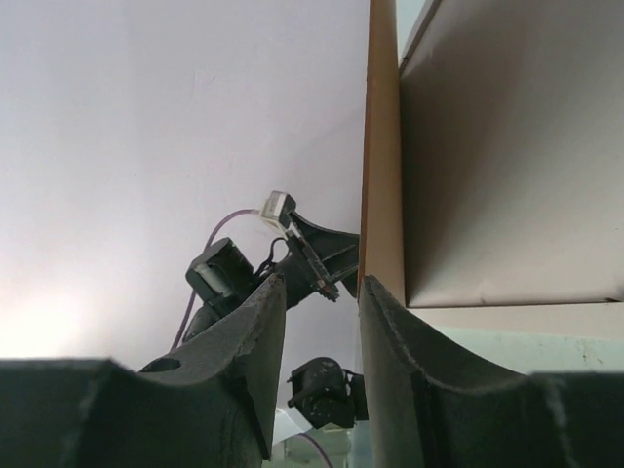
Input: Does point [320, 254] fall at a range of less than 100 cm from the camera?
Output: yes
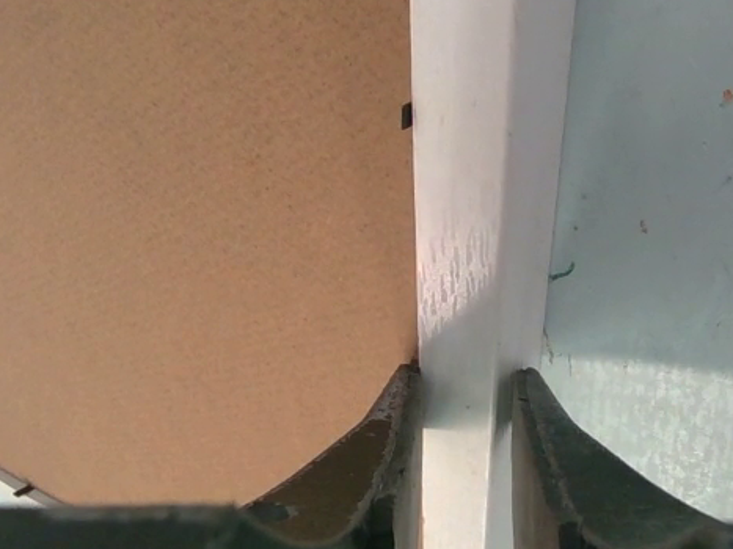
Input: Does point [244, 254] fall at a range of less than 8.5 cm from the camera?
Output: no
